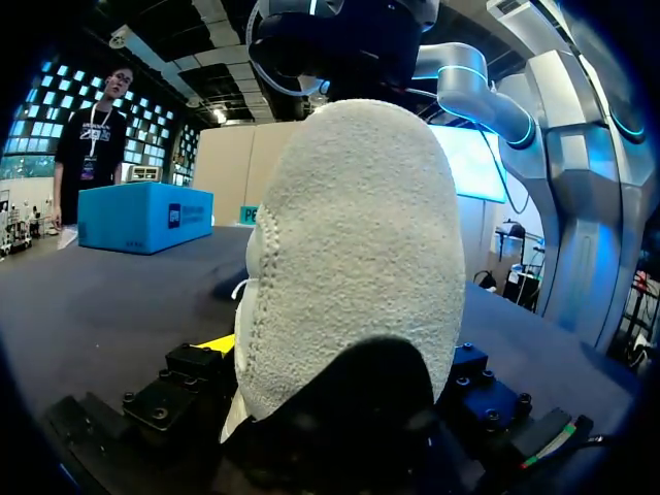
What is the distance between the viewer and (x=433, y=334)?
0.209 feet

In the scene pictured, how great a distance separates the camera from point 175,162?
4.722 meters

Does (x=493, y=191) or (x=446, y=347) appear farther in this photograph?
(x=493, y=191)

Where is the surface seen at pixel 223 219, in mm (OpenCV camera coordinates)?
(-1240, -394, 2346)

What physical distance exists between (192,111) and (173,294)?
23.771 ft

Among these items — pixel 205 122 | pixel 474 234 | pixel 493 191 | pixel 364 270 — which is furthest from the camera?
pixel 205 122

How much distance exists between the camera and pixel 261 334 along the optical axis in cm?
6.5

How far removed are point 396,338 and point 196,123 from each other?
7327 millimetres

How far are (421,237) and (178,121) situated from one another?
7252mm

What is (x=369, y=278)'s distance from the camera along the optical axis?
6.3 cm

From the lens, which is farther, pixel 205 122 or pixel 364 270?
pixel 205 122

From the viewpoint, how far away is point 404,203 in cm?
6.6

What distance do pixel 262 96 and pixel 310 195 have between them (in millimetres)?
6201

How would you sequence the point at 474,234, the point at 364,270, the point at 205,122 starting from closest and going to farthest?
the point at 364,270
the point at 474,234
the point at 205,122

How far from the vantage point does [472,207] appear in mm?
2151

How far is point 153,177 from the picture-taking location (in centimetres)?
258.2

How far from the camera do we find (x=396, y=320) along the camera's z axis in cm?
6.2

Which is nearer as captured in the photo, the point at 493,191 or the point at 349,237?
the point at 349,237

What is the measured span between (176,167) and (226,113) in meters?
2.137

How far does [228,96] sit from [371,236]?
665.0cm

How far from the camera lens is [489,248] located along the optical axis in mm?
2362

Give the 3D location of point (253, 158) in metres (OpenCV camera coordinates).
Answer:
(-0.860, -1.078, 2.227)

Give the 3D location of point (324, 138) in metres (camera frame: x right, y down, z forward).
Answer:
(-0.001, -0.038, 0.066)
